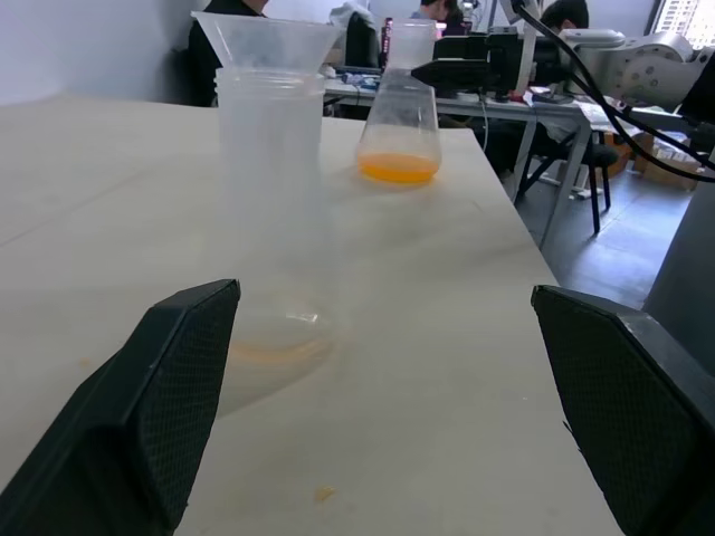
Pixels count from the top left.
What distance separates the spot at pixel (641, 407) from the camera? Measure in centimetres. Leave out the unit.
6.5
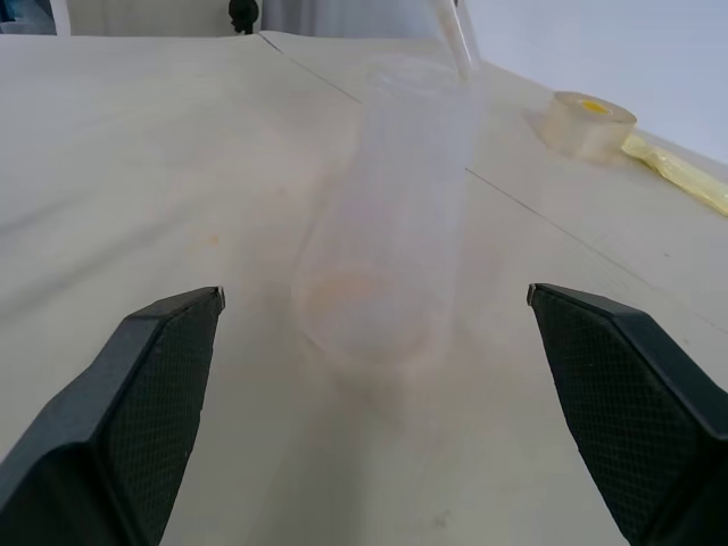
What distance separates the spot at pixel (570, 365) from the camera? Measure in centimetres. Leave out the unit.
8.6
